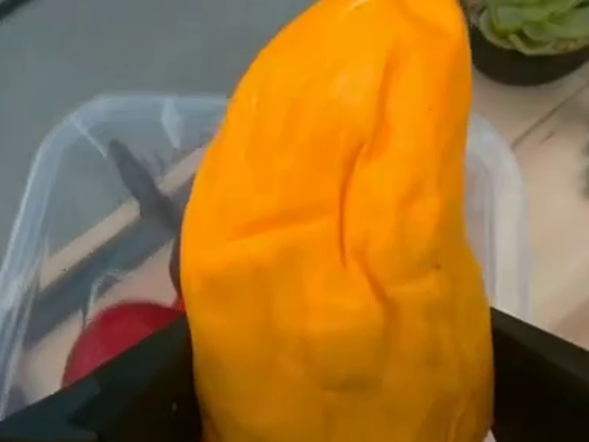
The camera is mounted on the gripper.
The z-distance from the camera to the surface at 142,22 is 157.6 cm.
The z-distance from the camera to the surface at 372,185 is 7.4 cm.
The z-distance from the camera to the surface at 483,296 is 8.4 cm.
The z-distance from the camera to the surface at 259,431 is 7.7 cm.
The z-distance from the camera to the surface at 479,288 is 8.2 cm.
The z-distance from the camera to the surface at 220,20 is 153.6 cm.
